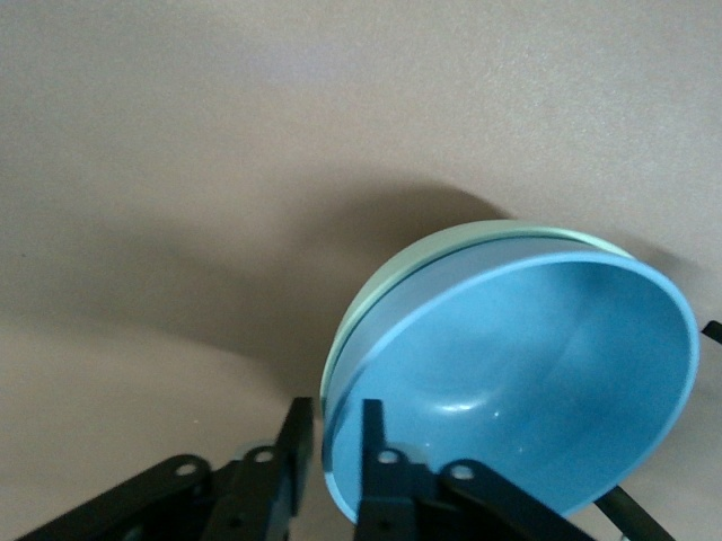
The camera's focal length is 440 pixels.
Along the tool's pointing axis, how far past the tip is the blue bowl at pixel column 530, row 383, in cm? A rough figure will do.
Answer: 3
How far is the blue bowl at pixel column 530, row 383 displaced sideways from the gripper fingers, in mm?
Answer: right 86
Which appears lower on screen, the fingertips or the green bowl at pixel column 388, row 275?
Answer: the fingertips
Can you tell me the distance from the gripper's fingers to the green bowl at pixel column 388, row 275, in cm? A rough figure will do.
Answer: 7
